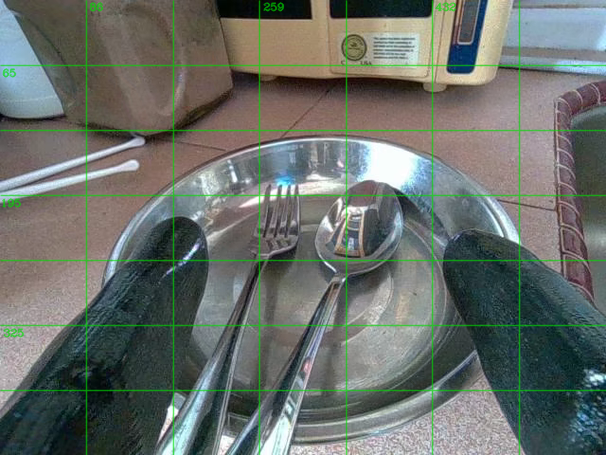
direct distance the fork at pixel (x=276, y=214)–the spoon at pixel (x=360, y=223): 1.9 in
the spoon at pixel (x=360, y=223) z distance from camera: 7.3 in
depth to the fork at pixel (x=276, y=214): 8.1 in
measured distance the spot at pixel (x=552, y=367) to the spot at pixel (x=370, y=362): 3.5 in
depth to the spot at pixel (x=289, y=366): 4.9 in
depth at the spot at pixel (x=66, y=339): 2.4 in
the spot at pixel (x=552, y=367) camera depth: 2.5 in
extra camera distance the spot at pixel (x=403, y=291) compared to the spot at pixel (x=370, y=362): 1.0 in
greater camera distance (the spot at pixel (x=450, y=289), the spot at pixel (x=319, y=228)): the spot at pixel (x=319, y=228)
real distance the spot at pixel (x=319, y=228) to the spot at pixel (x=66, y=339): 5.6 in
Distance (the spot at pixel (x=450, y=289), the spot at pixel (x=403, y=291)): 2.8 in
